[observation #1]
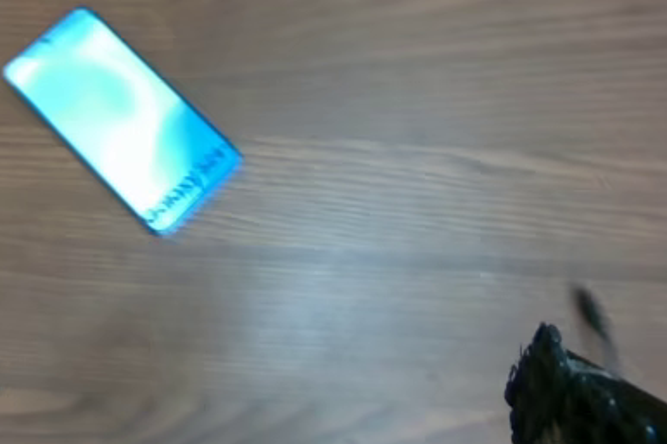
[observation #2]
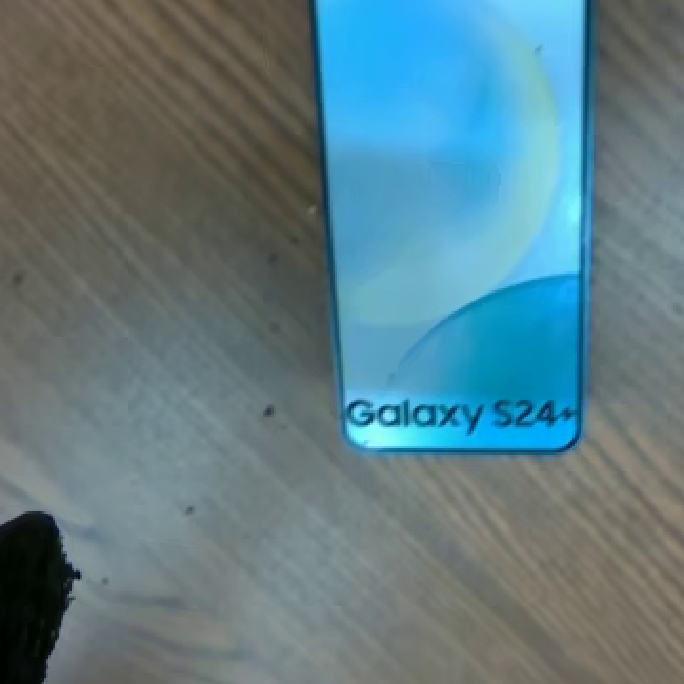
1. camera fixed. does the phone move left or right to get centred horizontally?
left
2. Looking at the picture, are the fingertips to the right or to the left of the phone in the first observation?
right
